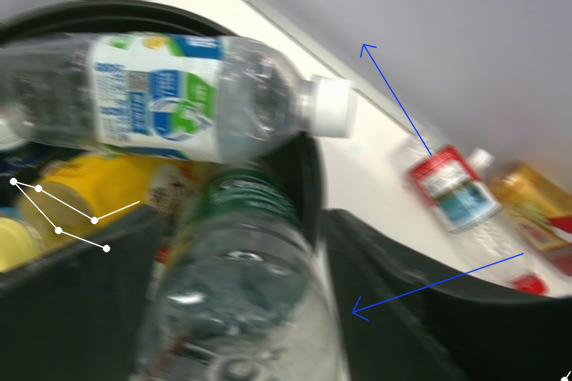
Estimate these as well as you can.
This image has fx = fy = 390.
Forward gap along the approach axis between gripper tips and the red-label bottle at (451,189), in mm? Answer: 183
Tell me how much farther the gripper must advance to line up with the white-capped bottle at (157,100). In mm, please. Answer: 60
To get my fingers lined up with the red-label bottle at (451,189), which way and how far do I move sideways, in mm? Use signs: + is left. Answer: -240
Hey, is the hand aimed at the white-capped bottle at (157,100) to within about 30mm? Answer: No
